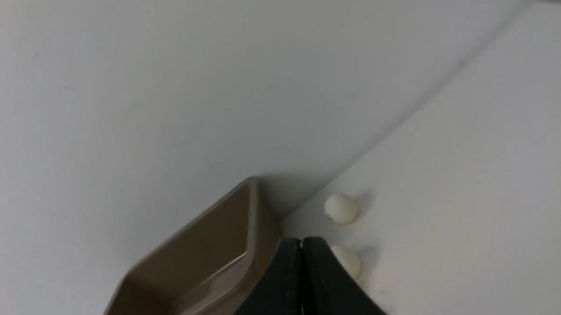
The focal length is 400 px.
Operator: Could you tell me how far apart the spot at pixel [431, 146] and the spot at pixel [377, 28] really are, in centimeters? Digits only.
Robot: 17
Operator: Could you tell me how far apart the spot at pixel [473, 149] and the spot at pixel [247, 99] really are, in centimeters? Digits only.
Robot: 29
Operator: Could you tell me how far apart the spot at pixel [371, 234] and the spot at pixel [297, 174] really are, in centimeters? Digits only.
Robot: 17
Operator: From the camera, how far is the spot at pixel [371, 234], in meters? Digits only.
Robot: 0.47
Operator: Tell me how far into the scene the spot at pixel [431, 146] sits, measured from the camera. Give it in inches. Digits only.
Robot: 20
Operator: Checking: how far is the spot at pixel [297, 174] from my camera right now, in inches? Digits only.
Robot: 24
